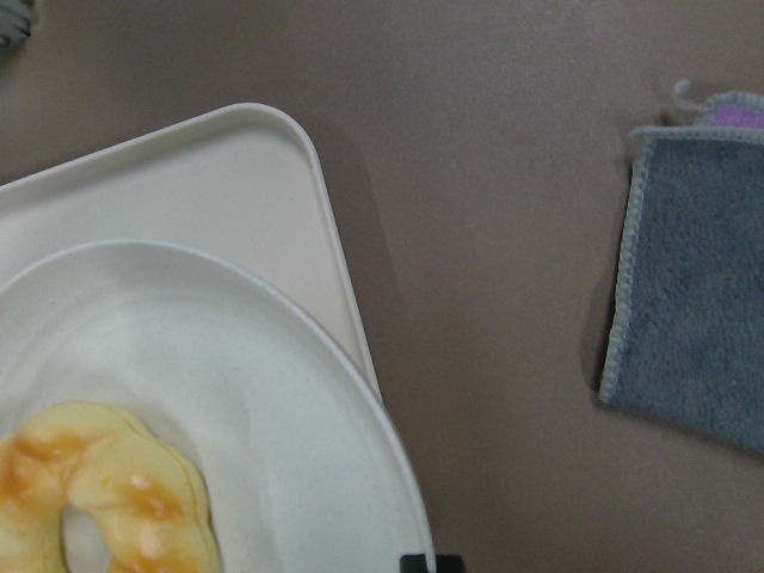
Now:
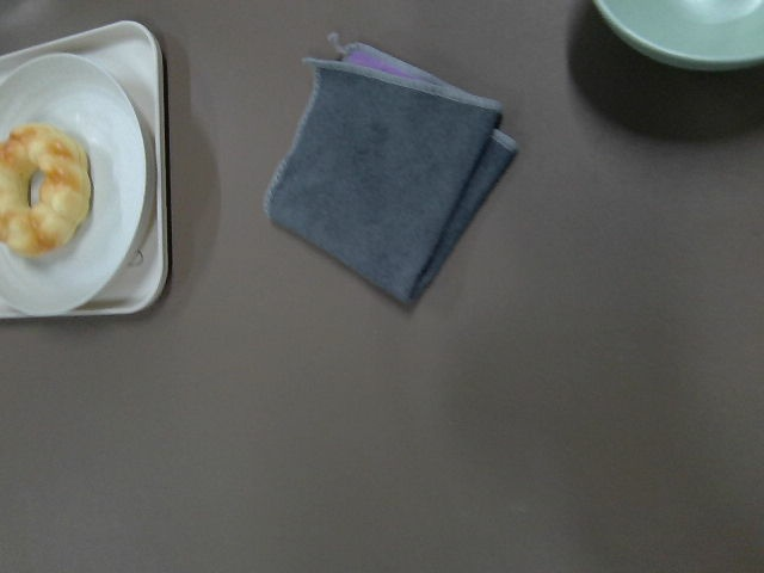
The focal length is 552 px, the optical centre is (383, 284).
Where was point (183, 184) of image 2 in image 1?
[399, 366]
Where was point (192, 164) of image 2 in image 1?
[411, 330]
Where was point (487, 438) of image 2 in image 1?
out of view
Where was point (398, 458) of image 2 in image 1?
out of view
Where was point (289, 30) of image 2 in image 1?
[554, 86]
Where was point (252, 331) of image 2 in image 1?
out of view
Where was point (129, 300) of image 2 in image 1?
out of view
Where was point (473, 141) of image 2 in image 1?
out of view
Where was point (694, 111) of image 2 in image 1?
out of view
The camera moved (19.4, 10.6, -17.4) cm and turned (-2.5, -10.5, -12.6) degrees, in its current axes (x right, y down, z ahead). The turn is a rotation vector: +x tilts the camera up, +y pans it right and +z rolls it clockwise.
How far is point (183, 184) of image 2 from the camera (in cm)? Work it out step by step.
In image 1: (399, 366)
Lens distortion: small
With the camera's turn undone = (399, 366) rotated by (2.5, 10.5, 12.6) degrees = (485, 356)
Disparity in x = 485 − 183 = 302 px
Pixels from centre = 485 − 383 = 102 px
Depth = (focal length × move right − pixels from centre × move ahead) ÷ disparity = (552 × 19.4 − 102 × (-17.4)) ÷ 302 = (10708.8 − (-1774.8)) ÷ 302 = 12483.6 ÷ 302 = 41.3 cm
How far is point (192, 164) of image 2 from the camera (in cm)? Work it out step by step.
In image 1: (411, 330)
Lens distortion: small
With the camera's turn undone = (411, 330) rotated by (2.5, 10.5, 12.6) degrees = (505, 323)
Disparity in x = 505 − 192 = 313 px
Pixels from centre = 505 − 383 = 122 px
Depth = (focal length × move right − pixels from centre × move ahead) ÷ disparity = (552 × 19.4 − 122 × (-17.4)) ÷ 313 = (10708.8 − (-2122.8)) ÷ 313 = 12831.6 ÷ 313 = 41.0 cm
